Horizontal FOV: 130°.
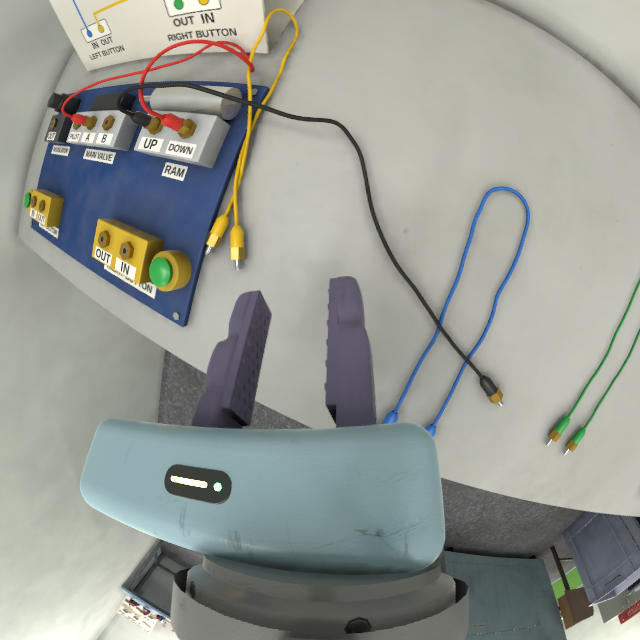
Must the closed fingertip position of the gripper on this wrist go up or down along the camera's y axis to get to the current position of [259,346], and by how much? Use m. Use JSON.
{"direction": "down", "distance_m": 0.022}

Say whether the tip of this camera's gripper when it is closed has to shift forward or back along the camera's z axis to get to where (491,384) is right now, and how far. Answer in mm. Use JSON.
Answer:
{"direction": "forward", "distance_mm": 130}

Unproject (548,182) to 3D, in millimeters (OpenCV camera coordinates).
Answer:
(234, -141, 199)

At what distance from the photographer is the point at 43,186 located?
0.318 m

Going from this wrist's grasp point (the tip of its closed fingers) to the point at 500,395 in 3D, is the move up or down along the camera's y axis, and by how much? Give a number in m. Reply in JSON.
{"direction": "down", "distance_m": 0.091}

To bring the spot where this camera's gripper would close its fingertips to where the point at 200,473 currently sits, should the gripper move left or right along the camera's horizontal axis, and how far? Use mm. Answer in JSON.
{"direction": "left", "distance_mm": 32}

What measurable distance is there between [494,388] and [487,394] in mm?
10

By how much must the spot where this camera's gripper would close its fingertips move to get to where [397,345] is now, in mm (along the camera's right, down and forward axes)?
(72, 37, 154)

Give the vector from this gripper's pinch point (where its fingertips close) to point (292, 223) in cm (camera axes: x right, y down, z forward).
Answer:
(-3.2, -8.3, 14.6)

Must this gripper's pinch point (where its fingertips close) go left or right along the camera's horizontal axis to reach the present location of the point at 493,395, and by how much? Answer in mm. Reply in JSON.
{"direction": "right", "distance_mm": 175}

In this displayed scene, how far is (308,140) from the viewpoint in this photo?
9.45 inches

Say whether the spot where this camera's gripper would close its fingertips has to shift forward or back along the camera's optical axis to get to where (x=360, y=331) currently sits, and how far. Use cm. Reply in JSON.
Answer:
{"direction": "back", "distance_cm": 2.9}

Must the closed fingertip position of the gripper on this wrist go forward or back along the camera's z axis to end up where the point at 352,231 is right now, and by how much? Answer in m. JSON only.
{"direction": "forward", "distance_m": 0.137}

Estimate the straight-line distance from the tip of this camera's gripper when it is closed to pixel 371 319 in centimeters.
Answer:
16.0

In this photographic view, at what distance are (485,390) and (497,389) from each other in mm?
14

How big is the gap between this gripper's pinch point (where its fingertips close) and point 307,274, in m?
0.160

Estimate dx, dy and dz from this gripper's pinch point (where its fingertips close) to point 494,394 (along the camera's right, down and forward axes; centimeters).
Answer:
(17.6, 8.9, 13.0)

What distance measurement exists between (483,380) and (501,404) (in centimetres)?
4.1

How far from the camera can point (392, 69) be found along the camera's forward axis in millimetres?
202

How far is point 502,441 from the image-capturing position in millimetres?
274
